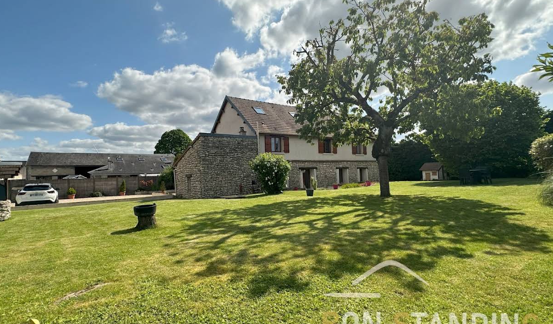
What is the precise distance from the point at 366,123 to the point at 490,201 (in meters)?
7.53

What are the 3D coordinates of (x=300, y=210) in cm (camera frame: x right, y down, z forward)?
(86, 176, 974)

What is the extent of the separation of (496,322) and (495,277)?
1094 mm

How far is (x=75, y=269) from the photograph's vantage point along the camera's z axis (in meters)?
4.03

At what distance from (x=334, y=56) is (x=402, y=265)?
11.6 metres

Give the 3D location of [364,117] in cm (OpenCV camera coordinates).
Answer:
(516, -264, 1588)

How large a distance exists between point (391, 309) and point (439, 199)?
9871 millimetres

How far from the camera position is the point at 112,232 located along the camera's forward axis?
6.85 m

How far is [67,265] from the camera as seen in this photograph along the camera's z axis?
423 cm

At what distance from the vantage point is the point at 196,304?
2.87 metres

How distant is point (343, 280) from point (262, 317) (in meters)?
1.24

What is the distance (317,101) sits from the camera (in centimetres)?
1350

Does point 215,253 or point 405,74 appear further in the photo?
point 405,74

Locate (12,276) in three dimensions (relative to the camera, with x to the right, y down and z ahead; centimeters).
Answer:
(-391, 169, 382)

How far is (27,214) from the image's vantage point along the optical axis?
11.5 meters

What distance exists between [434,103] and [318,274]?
35.2 feet

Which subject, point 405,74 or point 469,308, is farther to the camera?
point 405,74

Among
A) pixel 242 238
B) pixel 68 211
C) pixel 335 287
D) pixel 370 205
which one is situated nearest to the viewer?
pixel 335 287

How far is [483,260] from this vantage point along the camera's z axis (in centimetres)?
395

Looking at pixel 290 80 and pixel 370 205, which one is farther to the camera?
pixel 290 80

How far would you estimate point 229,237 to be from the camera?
5831 millimetres

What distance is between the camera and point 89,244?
559 centimetres

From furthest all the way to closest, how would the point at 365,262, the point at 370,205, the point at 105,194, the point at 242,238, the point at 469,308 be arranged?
the point at 105,194, the point at 370,205, the point at 242,238, the point at 365,262, the point at 469,308
